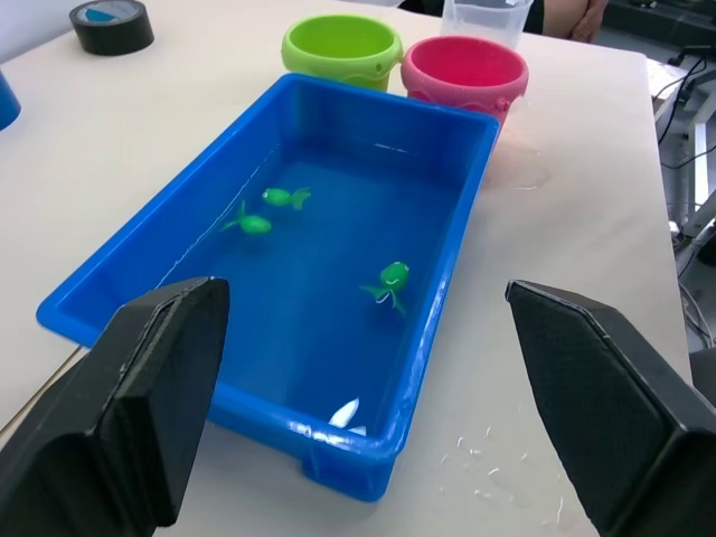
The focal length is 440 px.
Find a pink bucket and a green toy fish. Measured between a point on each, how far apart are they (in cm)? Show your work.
Pink bucket: pixel (471, 73), depth ~ 44.0 cm
Green toy fish: pixel (274, 196), depth ~ 35.4 cm
Difference in the image plane ~ 23.1 cm
Depth difference = 44.0 - 35.4 = 8.6 cm
Distance = sqrt(difference in the image plane**2 + depth difference**2) = sqrt(23.1**2 + 8.6**2) = 24.6 cm
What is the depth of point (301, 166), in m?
0.395
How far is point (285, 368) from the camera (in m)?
0.259
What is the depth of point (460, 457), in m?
0.241
